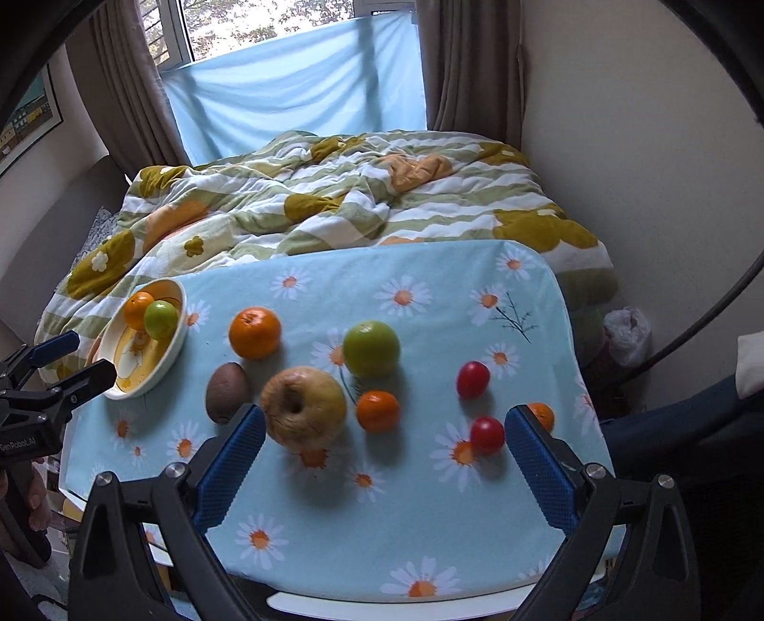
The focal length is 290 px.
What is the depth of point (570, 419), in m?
0.212
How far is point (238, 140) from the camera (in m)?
1.213
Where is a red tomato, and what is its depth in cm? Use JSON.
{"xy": [473, 378], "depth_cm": 24.6}
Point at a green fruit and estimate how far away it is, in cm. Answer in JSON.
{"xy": [370, 346], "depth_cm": 24.8}
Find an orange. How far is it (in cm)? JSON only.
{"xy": [256, 328], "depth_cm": 27.5}
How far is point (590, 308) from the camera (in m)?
0.479
